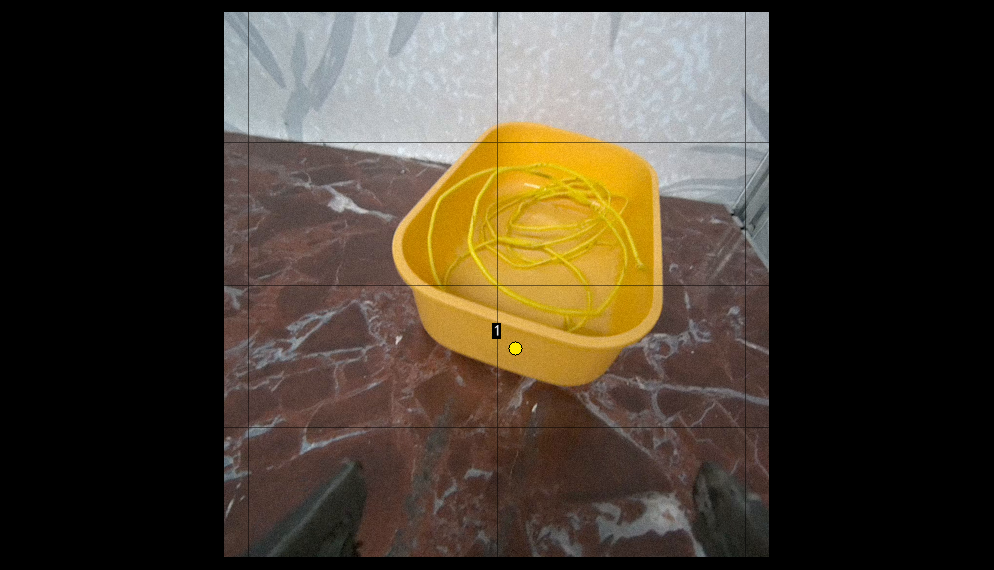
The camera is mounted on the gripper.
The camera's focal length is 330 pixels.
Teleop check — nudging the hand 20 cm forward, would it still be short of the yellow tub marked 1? no
